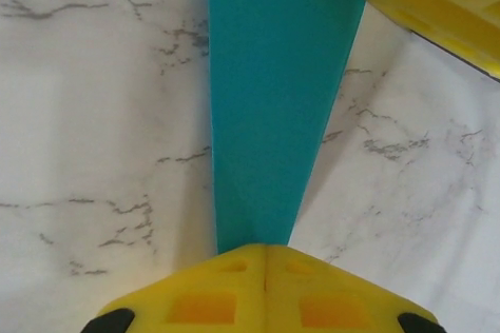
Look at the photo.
Q: If the gripper moves 3.4cm in the direction it points, is it still short of the turquoise paper seen at <268, 66>, or not?
A: No.
Q: vertical offset, wrist-cam image, gripper line to the turquoise paper seen at <268, 66>
Roughly is fine.
A: Looks like 4cm up.
